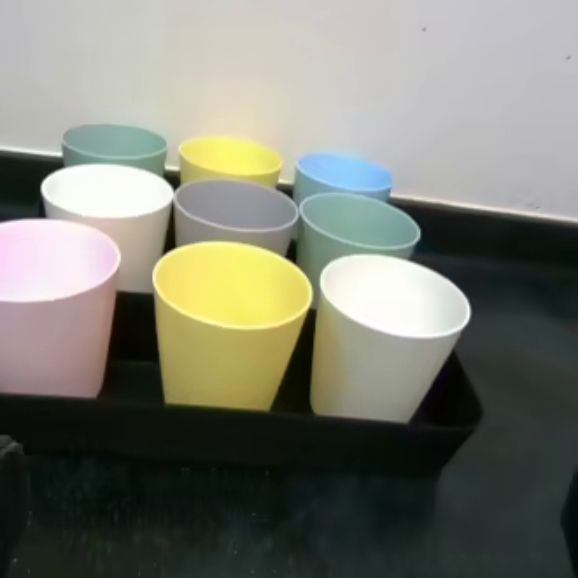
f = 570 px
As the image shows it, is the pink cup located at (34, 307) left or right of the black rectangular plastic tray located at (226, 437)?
left
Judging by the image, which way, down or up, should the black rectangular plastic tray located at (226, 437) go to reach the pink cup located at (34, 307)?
up
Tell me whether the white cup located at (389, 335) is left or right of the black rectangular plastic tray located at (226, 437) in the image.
right
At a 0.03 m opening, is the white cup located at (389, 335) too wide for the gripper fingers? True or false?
true
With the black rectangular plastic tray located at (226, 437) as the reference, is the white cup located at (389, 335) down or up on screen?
up
